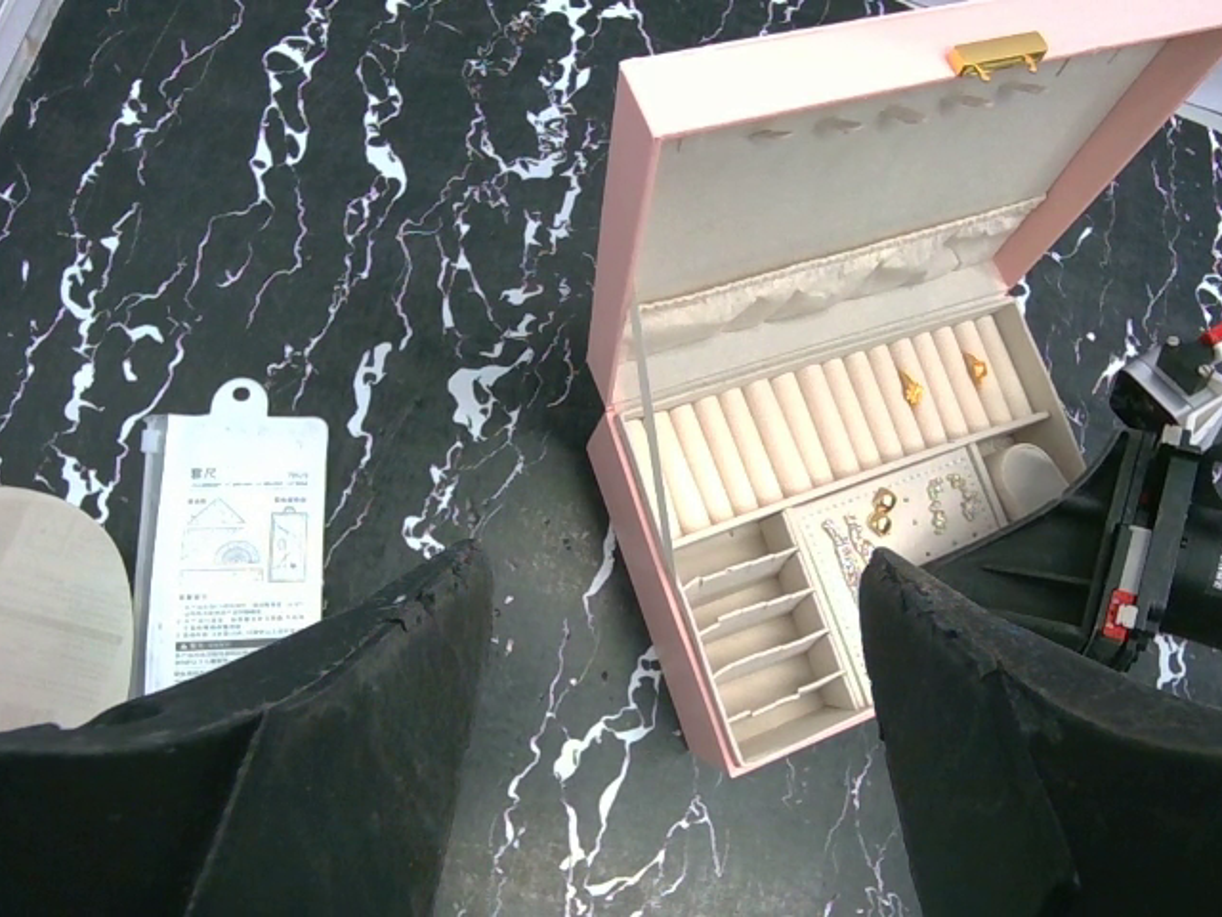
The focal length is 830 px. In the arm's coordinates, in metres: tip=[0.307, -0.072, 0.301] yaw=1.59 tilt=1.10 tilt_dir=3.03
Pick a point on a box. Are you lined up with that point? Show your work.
Box: at (860, 163)
Spot straight below the gripper: (545, 612)
Gap right in the picture ≈ 0.095 m
Gap up in the picture ≈ 0.157 m
Picture right, in the arm's axes = (cos(yaw), sin(yaw)) = (cos(1.59), sin(1.59)) = (-0.019, 1.000)
Picture up, in the arm's axes = (-sin(yaw), cos(yaw)) = (-1.000, -0.019)
Move = gap right * picture right + gap up * picture up = 0.095 * (-0.019, 1.000) + 0.157 * (-1.000, -0.019) = (-0.159, 0.092) m
Goal = tip + move = (0.307, -0.072) + (-0.159, 0.092) = (0.148, 0.020) m
Length of the move = sqrt((-0.159)^2 + 0.092^2) = 0.184 m
Lined up (within 0.02 m)? 0.184 >= 0.02, so no
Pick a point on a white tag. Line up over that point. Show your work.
White tag: at (231, 530)
Spot straight below the gripper: (545, 612)
Gap right in the picture ≈ -0.151 m
Gap up in the picture ≈ 0.037 m
Picture right, in the arm's axes = (cos(yaw), sin(yaw)) = (cos(1.59), sin(1.59)) = (-0.019, 1.000)
Picture up, in the arm's axes = (-sin(yaw), cos(yaw)) = (-1.000, -0.019)
Move = gap right * picture right + gap up * picture up = -0.151 * (-0.019, 1.000) + 0.037 * (-1.000, -0.019) = (-0.034, -0.152) m
Goal = tip + move = (0.307, -0.072) + (-0.034, -0.152) = (0.273, -0.224) m
Length of the move = sqrt((-0.034)^2 + (-0.152)^2) = 0.156 m
Lined up before the move (within 0.02 m)? 0.156 >= 0.02, so no
